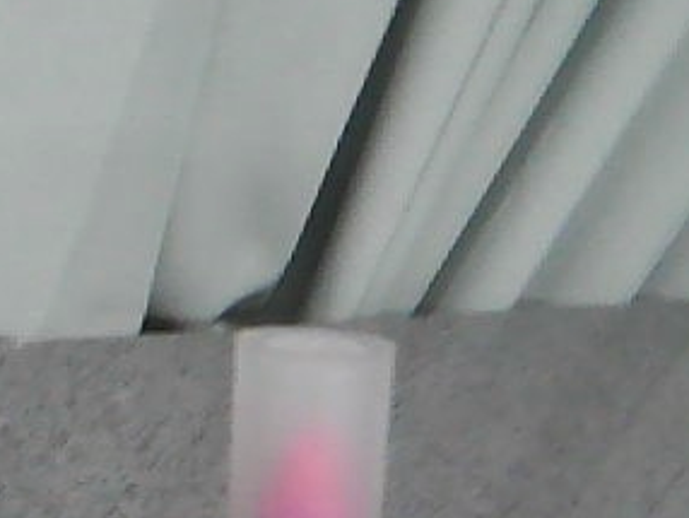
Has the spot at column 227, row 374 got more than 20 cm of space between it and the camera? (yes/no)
Yes
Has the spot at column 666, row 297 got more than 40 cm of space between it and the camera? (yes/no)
Yes
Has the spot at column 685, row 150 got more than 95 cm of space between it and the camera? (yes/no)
No
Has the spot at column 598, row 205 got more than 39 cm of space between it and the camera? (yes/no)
Yes
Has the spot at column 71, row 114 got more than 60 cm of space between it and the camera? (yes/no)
No
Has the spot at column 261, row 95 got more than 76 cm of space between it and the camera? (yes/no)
No
